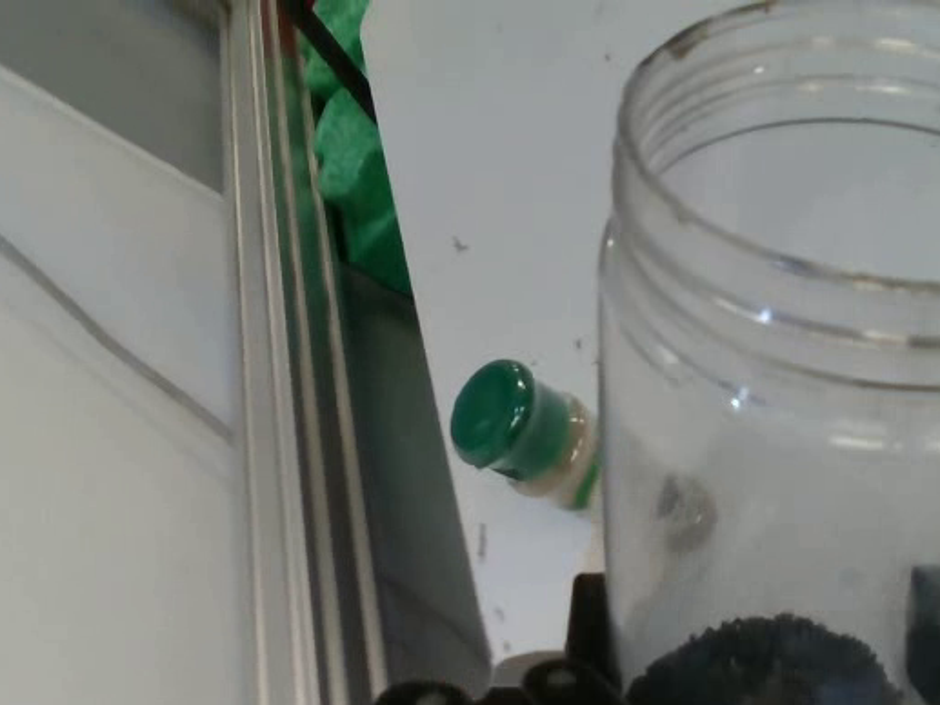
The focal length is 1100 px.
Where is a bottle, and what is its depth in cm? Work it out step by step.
Pixel: (519, 427)
Edges: (508, 479), (557, 392)
Size in pixels = √((557 − 508)² + (479 − 392)²) = 100 px
Physical size ≈ 3.3 cm
Distance from the camera = focal length × physical size / size in pixels = 1100 × 3.3 / 100 = 36.3 cm
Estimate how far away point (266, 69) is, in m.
0.961
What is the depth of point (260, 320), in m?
0.764
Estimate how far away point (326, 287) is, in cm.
81.3
